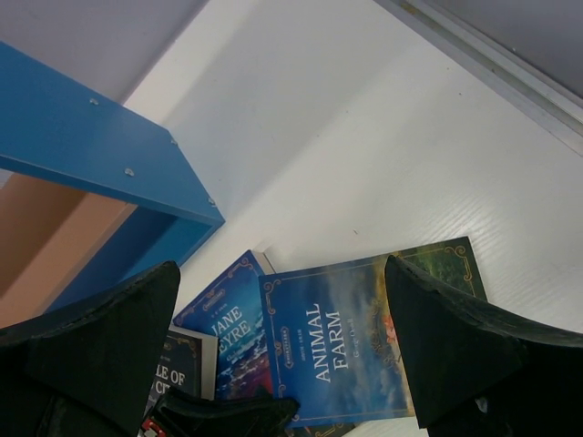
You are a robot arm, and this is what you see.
- the spot at x=283, y=174 observed depth (millimetres): 435
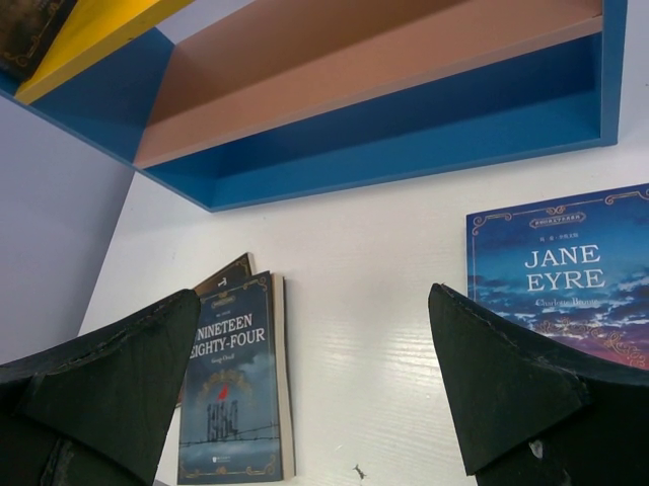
- the spot at x=280, y=54 observed depth (millimetres): 396
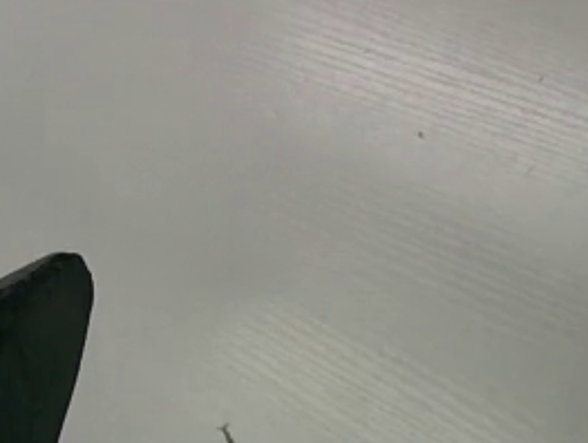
- the spot at x=52, y=267 observed depth (millimetres): 138
